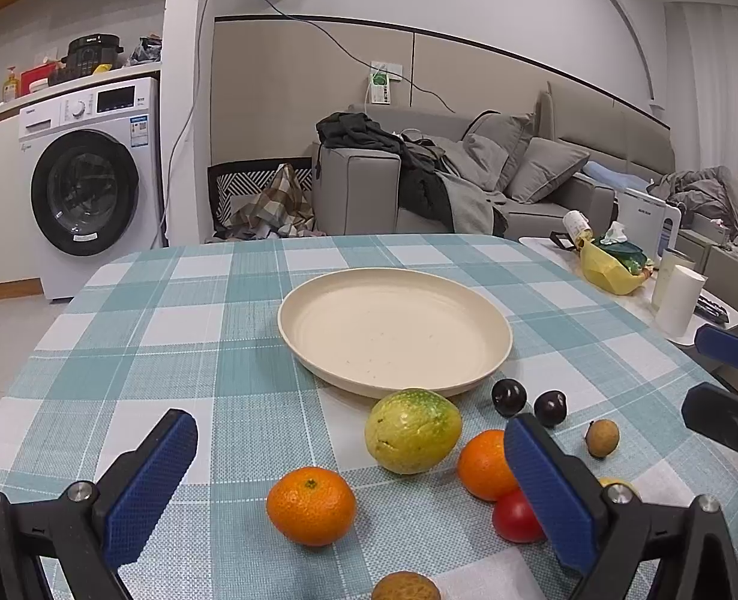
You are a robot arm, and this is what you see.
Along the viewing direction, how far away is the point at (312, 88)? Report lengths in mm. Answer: 1697 mm
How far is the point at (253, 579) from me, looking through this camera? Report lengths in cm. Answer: 13.6 cm
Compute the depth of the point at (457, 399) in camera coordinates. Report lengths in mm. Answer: 275 mm
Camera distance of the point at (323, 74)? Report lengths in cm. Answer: 167.3 cm
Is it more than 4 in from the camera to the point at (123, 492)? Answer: no
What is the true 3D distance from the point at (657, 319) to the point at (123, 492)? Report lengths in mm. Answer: 880 mm
